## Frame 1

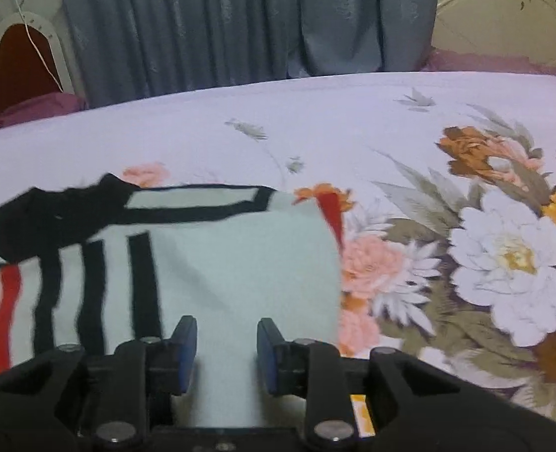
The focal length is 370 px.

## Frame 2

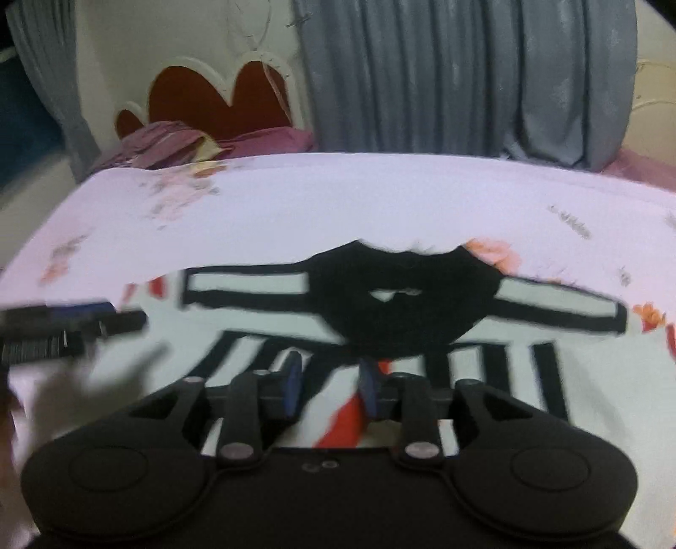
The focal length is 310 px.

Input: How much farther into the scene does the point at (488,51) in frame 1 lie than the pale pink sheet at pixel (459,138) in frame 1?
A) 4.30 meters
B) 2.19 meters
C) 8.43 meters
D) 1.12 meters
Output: D)
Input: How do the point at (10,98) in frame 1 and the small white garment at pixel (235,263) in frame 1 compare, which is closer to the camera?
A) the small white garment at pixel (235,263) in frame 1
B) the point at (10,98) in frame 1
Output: A)
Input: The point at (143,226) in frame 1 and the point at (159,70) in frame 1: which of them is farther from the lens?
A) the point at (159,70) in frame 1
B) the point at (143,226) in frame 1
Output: A)
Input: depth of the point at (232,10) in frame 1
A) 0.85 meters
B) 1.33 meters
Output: B)
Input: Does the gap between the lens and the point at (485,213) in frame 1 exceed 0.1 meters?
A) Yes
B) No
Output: A)
